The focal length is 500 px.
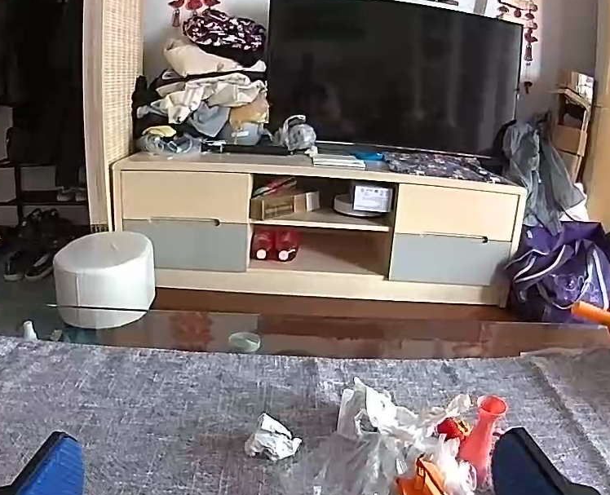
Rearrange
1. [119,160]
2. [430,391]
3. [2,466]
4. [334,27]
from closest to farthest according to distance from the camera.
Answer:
[2,466], [430,391], [119,160], [334,27]

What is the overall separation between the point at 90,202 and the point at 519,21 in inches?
77.64

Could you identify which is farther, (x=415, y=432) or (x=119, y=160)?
(x=119, y=160)

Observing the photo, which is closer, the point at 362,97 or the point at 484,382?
the point at 484,382

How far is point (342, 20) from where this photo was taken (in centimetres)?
190.0

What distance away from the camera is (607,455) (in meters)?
0.441

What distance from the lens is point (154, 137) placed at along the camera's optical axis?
1.803 m

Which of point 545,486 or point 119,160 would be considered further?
point 119,160

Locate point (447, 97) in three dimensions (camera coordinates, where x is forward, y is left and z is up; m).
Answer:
(1.984, -0.593, 0.634)

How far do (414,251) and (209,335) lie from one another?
3.876ft

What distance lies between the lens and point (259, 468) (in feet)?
1.404

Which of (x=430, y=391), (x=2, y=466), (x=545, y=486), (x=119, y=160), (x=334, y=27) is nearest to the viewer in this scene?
(x=545, y=486)

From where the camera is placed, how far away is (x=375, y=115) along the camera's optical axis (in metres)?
1.997

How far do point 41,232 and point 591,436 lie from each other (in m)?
2.138

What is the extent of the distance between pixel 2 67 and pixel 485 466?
2.160 m

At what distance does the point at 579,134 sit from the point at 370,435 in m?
1.848

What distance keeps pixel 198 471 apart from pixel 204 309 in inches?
49.52

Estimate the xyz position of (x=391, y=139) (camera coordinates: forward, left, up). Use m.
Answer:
(2.021, -0.353, 0.449)

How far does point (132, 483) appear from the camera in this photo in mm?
390

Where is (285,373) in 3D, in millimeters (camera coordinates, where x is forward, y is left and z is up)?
(590, 24, -151)

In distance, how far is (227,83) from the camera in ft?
6.023

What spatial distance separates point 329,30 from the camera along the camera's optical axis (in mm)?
1905

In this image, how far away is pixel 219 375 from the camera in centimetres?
57.7
